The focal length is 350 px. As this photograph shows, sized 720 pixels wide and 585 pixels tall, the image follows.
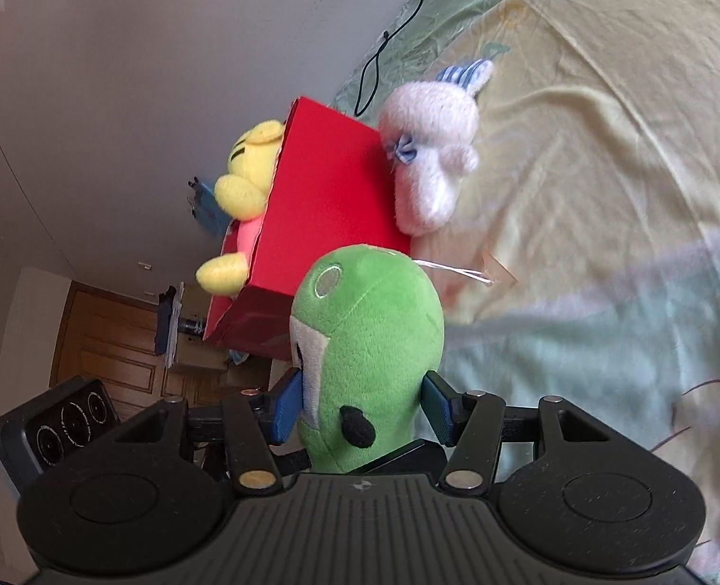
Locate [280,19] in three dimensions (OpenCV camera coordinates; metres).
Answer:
(-0.158, -0.538, 0.529)

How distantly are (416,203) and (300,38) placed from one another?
586 millimetres

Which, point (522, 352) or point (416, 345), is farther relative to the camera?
point (522, 352)

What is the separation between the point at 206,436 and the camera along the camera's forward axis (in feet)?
0.27

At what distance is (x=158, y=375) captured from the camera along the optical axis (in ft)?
7.72

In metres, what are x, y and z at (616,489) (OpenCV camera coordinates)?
(0.046, 0.036, 0.044)

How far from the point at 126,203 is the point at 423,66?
1.28 metres

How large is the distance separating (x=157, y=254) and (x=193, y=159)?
2.812ft

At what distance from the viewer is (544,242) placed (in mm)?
177

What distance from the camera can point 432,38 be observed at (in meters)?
0.36

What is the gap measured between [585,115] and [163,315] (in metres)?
1.61

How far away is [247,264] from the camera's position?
23.4cm

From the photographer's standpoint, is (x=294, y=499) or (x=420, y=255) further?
(x=420, y=255)

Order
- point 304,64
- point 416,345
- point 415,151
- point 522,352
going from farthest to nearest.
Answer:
point 304,64
point 415,151
point 522,352
point 416,345

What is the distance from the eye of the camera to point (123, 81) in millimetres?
622

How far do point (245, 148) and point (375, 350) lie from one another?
21.9cm

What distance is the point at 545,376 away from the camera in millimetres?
156

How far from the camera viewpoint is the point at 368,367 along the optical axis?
11.9 cm

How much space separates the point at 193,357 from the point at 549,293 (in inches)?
55.77

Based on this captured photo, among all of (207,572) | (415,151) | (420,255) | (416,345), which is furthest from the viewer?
(420,255)

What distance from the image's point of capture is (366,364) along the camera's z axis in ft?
0.39

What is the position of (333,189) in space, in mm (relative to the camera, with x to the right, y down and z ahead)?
(-22, -83, 275)

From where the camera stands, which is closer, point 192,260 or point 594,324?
point 594,324
